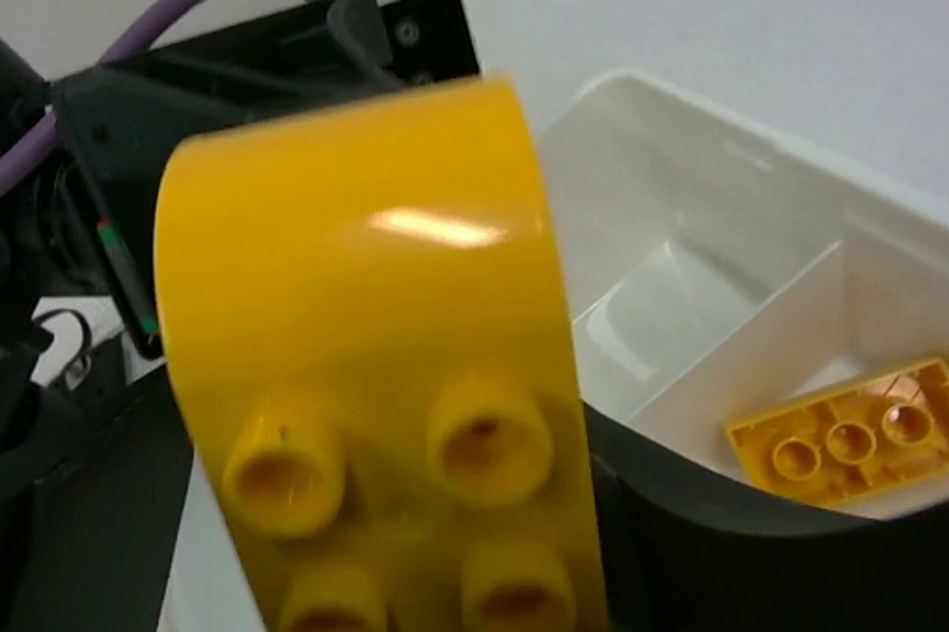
Question: If a laser pointer held at the rounded yellow brick at (519, 593) put its dot on the yellow-orange lego at (360, 301), in which direction across the image was it shining, left or right?
Answer: left

Question: Going from the bottom of the image toward the top, which do you get to later: the rounded yellow brick at (519, 593) or the yellow-orange lego at (360, 301)?
Answer: the yellow-orange lego

Question: If the items were listed from top to bottom as they appear in the image, would the yellow-orange lego at (360, 301) come before the rounded yellow brick at (519, 593)?
Answer: yes

Question: If the photo is rotated 180 degrees, on which side of the rounded yellow brick at (519, 593) does the yellow-orange lego at (360, 301) appear, right or left?
Answer: right

